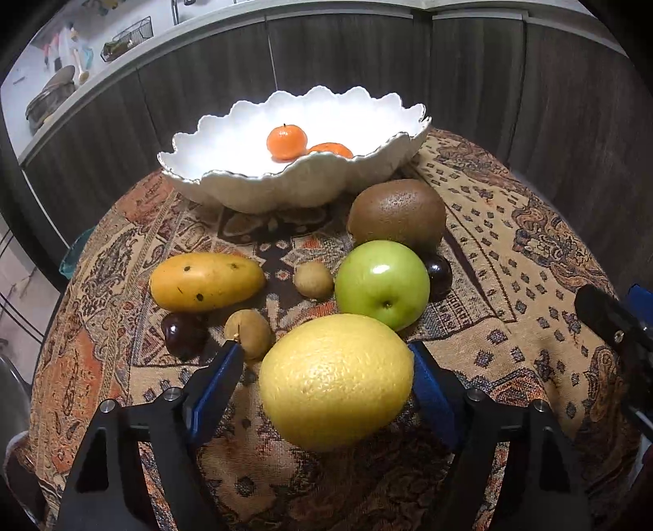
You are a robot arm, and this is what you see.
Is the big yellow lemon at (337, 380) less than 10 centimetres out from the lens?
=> Yep
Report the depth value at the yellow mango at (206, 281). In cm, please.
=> 12.3
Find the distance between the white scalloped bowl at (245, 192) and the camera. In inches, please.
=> 6.0
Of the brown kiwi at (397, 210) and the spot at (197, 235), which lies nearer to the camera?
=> brown kiwi at (397, 210)
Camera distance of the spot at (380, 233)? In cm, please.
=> 13.6
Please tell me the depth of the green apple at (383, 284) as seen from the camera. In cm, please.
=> 10.7
